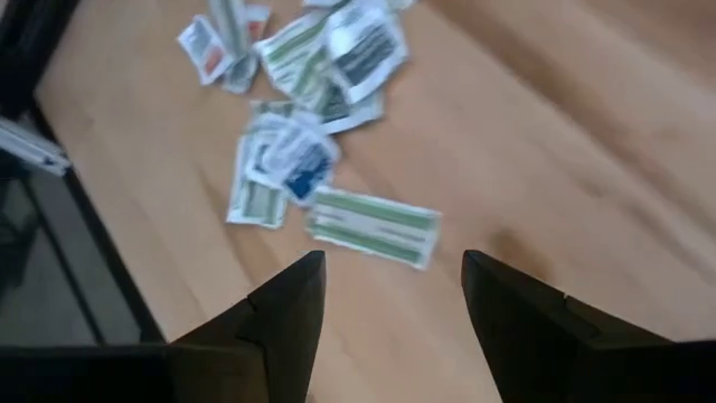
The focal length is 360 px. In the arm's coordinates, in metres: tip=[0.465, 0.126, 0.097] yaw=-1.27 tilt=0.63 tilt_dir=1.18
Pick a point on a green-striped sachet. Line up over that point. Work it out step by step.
Green-striped sachet: at (373, 227)
Spot straight below the gripper: (473, 240)
Gap right in the picture ≈ -0.059 m
Gap up in the picture ≈ 0.006 m
Picture right, in the arm's axes = (cos(yaw), sin(yaw)) = (cos(-1.27), sin(-1.27)) = (0.296, -0.955)
Picture up, in the arm's axes = (-sin(yaw), cos(yaw)) = (0.955, 0.296)
Move = gap right * picture right + gap up * picture up = -0.059 * (0.296, -0.955) + 0.006 * (0.955, 0.296) = (-0.012, 0.058) m
Target = tip + move = (0.465, 0.126) + (-0.012, 0.058) = (0.453, 0.184) m
Distance to move = sqrt((-0.012)^2 + 0.058^2) = 0.059 m
Already lined up (within 0.02 m)? 0.059 >= 0.02, so no
